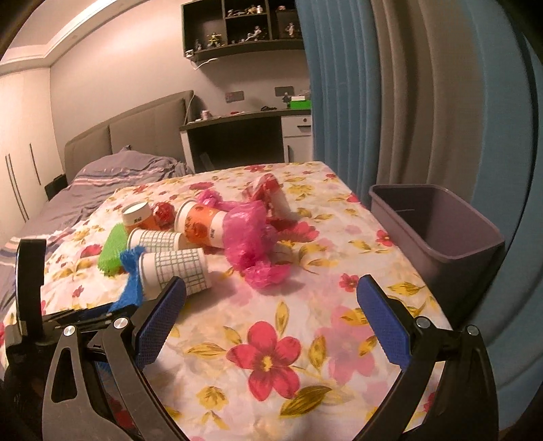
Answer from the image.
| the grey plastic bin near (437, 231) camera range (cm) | 39.1 |
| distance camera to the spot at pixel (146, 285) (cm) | 18.8 |
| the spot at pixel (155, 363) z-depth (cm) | 15.6 |
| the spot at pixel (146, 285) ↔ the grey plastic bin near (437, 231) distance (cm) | 57.7 |
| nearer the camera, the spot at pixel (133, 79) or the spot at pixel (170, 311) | spot at pixel (170, 311) |
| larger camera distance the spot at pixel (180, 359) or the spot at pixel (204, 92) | spot at pixel (204, 92) |
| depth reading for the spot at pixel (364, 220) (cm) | 35.1 |
